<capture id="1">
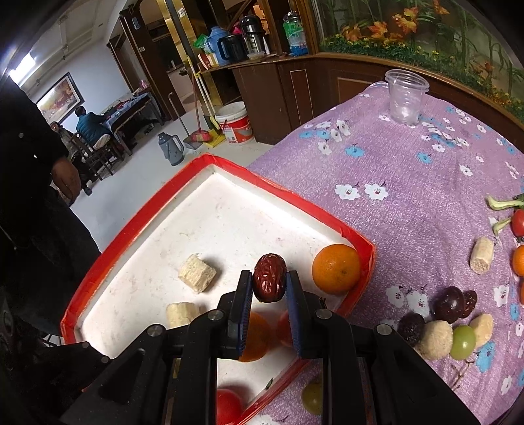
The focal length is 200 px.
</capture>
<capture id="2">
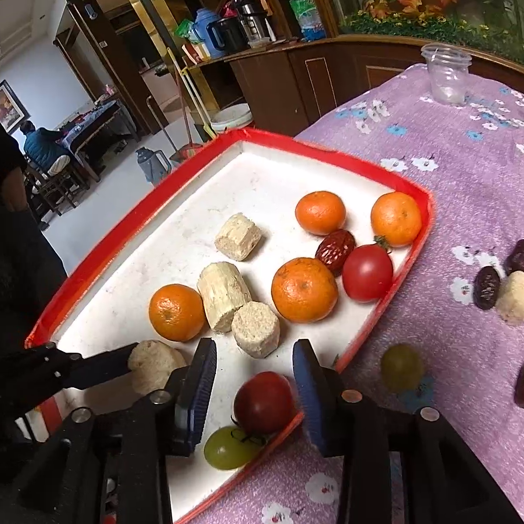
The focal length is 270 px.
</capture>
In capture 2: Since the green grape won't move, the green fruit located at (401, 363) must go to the left in the image to meet it.
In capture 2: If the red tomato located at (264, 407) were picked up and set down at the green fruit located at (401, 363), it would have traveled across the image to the right.
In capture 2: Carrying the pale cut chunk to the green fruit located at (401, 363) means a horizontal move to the right in the frame.
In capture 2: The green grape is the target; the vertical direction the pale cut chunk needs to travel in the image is down.
